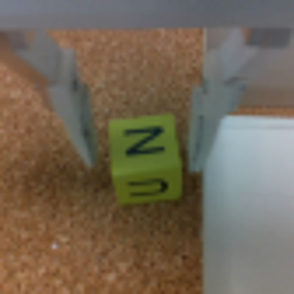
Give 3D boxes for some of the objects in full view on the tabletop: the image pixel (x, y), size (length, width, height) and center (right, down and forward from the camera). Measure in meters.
- yellow-green letter cube: [145, 152]; [0.035, 0.035, 0.036]; [-0.001, 0.008, 0.202] m

